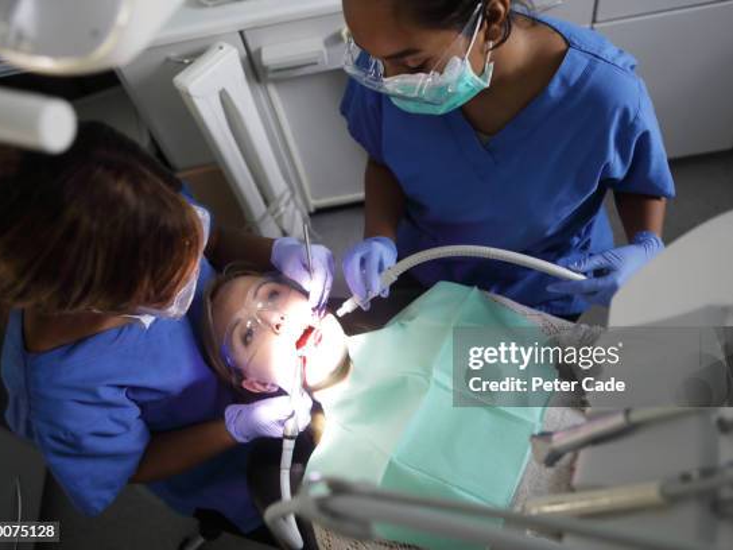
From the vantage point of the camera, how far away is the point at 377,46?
3.12 ft

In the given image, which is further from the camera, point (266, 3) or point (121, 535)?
point (121, 535)

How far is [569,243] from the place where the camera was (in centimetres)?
135

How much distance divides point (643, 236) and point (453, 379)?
1.89ft

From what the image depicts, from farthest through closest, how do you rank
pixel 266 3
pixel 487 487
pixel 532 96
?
1. pixel 266 3
2. pixel 532 96
3. pixel 487 487

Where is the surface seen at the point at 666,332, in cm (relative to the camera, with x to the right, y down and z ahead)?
(29, 5, 53)

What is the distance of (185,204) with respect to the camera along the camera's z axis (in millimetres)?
909

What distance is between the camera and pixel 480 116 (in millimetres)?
1180

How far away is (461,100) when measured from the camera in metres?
1.07

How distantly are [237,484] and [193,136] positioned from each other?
1230 mm

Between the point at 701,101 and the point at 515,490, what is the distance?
5.97 ft

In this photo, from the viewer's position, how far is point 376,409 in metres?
1.04

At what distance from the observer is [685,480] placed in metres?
0.40

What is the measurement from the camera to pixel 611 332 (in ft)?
2.00

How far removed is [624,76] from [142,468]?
125 centimetres

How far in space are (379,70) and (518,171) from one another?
360 mm

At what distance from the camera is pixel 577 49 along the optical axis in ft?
3.59

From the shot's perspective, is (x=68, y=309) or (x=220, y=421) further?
(x=220, y=421)

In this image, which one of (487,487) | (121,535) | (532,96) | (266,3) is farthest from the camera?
(121,535)

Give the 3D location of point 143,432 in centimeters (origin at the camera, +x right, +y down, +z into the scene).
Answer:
(-45, 32, 113)

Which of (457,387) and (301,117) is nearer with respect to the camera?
(457,387)

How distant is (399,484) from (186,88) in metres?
1.19

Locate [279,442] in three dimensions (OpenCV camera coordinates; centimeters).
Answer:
(-19, 36, 121)
